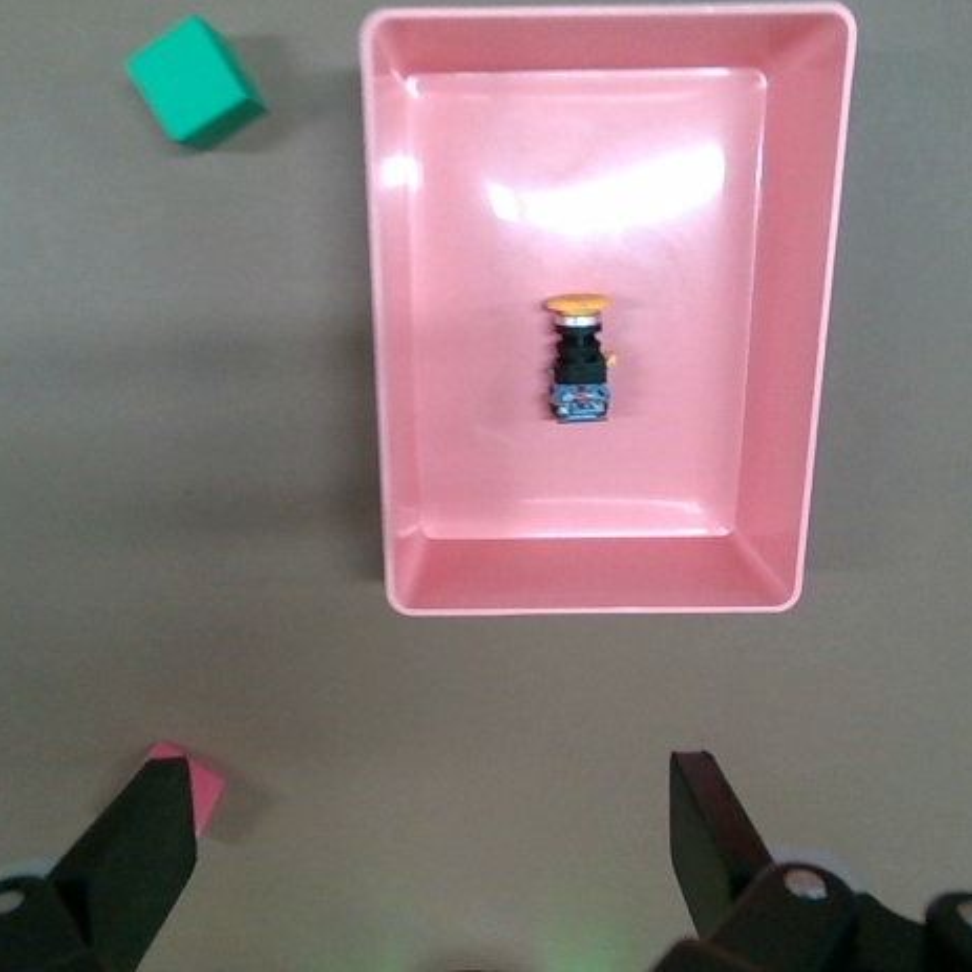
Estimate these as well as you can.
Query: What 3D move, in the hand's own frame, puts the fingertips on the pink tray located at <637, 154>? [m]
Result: 0.107 metres right / 0.214 metres up / 0.358 metres forward
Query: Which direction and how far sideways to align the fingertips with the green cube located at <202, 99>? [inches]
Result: 5.6 inches left
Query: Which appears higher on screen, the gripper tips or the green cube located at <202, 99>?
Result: the green cube located at <202, 99>
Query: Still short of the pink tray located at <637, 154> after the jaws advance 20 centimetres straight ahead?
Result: yes
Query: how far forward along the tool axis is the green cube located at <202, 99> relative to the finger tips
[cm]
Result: 31.3 centimetres
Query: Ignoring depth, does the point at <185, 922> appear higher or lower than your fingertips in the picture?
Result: lower
